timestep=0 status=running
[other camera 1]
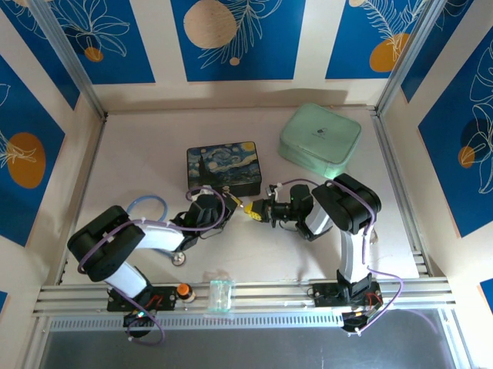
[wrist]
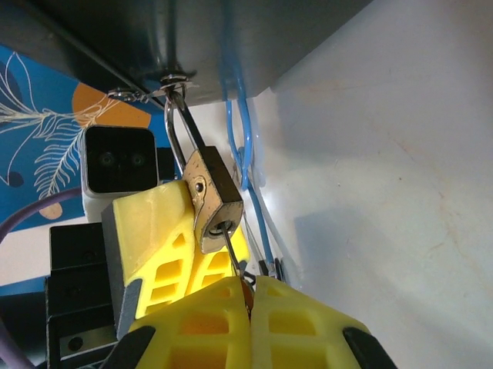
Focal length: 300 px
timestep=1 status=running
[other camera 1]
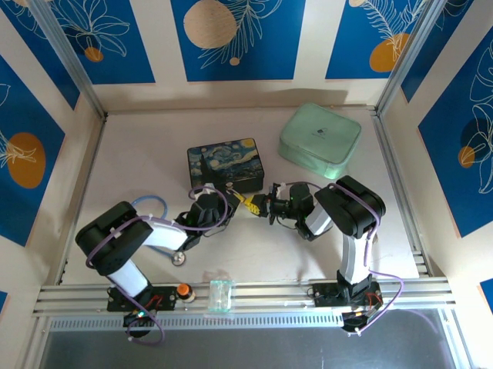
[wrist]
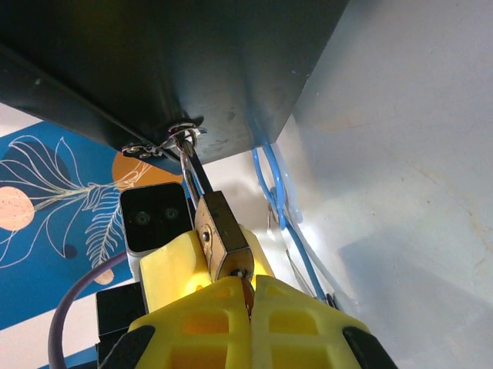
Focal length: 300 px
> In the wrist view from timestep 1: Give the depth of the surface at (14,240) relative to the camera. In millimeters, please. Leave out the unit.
703
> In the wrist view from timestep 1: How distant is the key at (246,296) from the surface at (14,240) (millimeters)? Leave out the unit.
834
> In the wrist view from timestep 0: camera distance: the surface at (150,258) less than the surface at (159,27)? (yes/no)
no
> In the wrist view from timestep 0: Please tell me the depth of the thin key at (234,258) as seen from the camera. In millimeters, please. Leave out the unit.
116
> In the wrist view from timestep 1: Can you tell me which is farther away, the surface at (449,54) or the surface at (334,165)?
surface at (334,165)
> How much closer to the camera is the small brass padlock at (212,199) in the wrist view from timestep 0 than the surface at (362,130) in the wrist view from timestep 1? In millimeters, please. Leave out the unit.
24
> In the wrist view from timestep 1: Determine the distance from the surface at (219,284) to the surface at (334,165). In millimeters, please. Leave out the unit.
106
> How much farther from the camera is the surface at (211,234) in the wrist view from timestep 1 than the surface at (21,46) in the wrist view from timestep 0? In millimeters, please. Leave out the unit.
22
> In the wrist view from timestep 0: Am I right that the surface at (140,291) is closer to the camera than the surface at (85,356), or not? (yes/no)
yes
